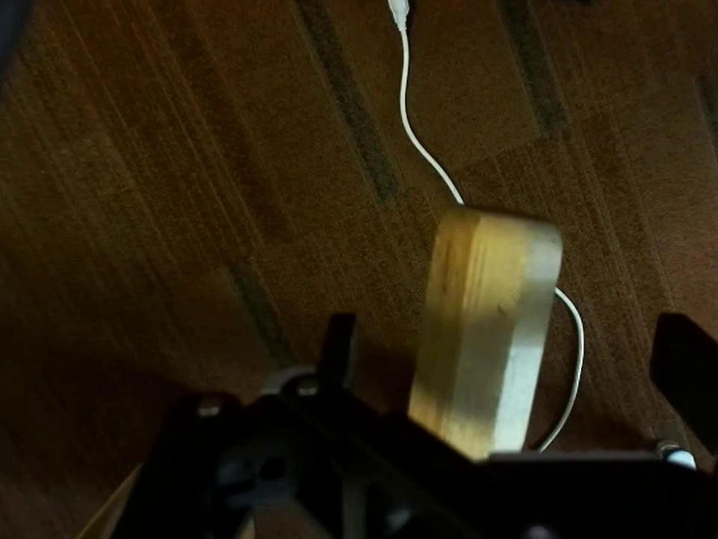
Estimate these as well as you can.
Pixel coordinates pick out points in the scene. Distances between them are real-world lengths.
Operator: Calculate the distance from point x=361, y=184 to point x=652, y=283. A rough figure will do. Tell me briefly.
Robot: Just about 0.59 meters.
Operator: how far away is point x=639, y=41 from point x=513, y=431
A rough figure will do. Tell me briefly.
Robot: Approximately 1.01 meters.
Operator: Distance of point x=364, y=288 from the lens? A rough figure will do. Tell me briefly.
Robot: It's 1.04 meters away.
Operator: From this vantage point, how far off is point x=691, y=62? A rough figure will do. Tell me briefly.
Robot: The depth is 0.94 meters.
